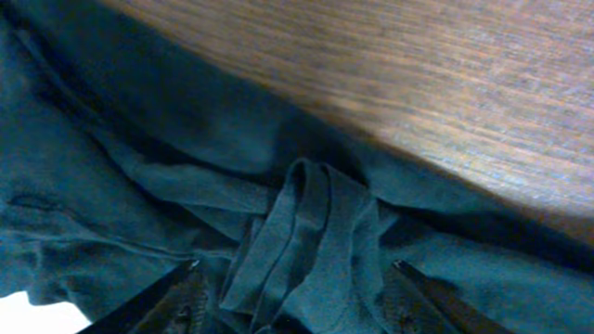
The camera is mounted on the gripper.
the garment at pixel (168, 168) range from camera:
14 centimeters
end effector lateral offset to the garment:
6 centimeters left
